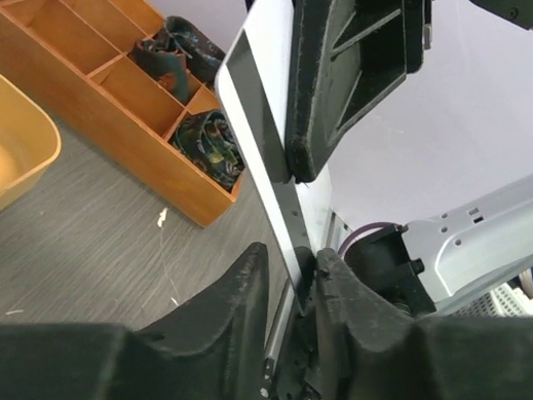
Operator: If the camera had to face the orange oval tray at (17, 115) squarely, which way would it rotate, left or right?
Robot: left
Operator: Tapping the orange oval tray at (17, 115) on its right edge sends it which way, toward the centre or away from the centre of the image?
Robot: away from the centre
